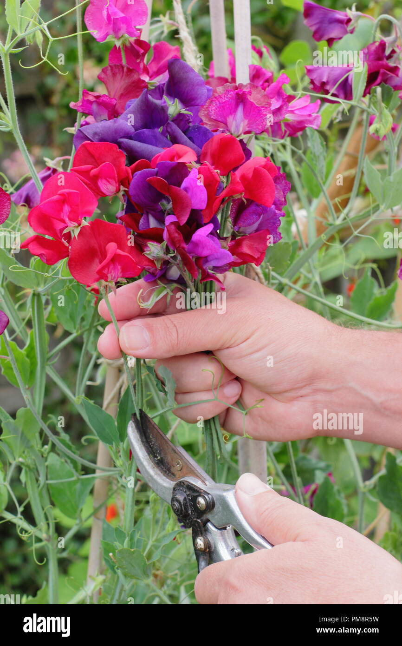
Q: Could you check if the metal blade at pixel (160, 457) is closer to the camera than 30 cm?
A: no
